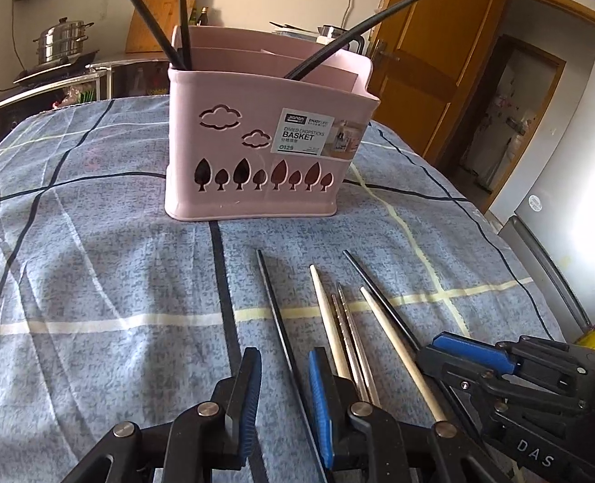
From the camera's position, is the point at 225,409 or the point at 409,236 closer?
the point at 225,409

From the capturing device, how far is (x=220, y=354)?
127 mm

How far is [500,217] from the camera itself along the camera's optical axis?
225.9cm

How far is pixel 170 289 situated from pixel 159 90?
1.442 metres

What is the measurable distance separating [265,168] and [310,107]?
0.055 m

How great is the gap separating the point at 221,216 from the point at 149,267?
0.235 ft

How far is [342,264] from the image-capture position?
20.1 centimetres

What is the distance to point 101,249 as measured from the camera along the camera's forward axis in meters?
0.151

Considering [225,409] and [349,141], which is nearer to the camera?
[225,409]

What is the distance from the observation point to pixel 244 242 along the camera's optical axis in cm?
19.0

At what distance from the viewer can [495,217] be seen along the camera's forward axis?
230.0 cm

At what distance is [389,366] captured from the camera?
14.6cm

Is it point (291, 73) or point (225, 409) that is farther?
point (291, 73)

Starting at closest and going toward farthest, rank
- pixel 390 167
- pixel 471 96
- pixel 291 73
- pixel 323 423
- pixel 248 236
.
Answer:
pixel 323 423 < pixel 291 73 < pixel 248 236 < pixel 390 167 < pixel 471 96

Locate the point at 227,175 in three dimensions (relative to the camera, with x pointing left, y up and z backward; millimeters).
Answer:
(49, 48, -192)

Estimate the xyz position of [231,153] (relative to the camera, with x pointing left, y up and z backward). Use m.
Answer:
(0.043, 0.060, -0.179)

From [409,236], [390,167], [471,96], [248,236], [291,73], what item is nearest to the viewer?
[291,73]

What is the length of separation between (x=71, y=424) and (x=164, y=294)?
0.294 ft

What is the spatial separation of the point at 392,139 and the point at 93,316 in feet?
1.810

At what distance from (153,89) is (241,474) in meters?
1.547

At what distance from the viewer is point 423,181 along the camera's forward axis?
0.381 meters

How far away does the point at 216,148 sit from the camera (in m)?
0.172

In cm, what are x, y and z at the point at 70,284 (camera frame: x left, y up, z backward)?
(13.7, -2.0, -12.7)
